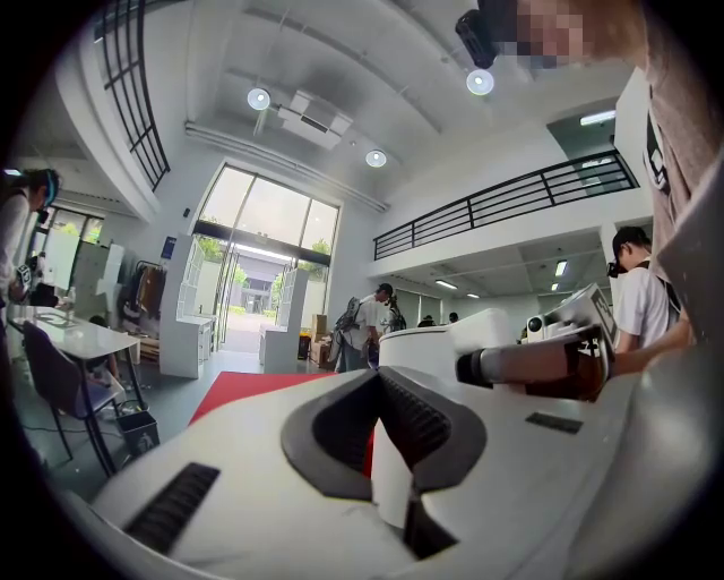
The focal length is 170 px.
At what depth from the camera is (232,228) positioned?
9.156 ft

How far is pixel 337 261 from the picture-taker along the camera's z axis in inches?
158.31

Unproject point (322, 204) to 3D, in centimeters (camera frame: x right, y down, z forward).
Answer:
(-125.1, -215.1, 415.0)

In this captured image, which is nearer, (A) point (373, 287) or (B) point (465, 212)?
(B) point (465, 212)

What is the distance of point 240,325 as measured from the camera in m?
2.938

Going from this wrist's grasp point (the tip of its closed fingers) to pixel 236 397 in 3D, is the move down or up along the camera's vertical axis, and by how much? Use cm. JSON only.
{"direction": "down", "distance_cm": 34.1}

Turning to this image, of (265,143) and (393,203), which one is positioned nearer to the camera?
(265,143)

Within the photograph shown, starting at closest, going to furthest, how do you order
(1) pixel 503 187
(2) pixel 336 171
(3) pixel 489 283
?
1. (1) pixel 503 187
2. (2) pixel 336 171
3. (3) pixel 489 283

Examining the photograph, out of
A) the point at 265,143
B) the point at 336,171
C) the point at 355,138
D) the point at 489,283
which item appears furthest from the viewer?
the point at 489,283

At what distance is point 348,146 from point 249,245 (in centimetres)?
323.6

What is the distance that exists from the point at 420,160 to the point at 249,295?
515.0 centimetres

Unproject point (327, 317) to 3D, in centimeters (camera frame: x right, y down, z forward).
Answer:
(-96.3, 70.2, 371.7)

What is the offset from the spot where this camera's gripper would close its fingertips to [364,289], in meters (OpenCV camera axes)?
(-0.159, 0.026, 4.341)

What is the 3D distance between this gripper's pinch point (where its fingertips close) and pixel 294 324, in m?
2.734

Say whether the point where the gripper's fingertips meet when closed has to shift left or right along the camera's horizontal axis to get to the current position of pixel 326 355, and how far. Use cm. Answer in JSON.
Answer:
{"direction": "left", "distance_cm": 80.9}

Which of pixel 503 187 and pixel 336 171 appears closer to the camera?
pixel 503 187

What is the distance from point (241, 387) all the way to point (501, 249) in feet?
10.933

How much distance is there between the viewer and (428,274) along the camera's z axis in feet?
14.407

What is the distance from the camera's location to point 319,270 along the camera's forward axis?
3993mm

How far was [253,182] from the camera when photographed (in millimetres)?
3071

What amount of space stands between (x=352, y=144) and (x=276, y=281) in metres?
3.613

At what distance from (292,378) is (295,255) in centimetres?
338.0

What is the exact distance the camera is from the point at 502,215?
7.727ft

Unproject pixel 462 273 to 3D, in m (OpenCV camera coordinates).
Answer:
(2.204, -0.309, 3.837)

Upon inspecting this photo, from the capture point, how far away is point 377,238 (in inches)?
183.60

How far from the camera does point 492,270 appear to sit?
3.402 meters

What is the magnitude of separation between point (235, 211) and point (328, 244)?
2244 millimetres
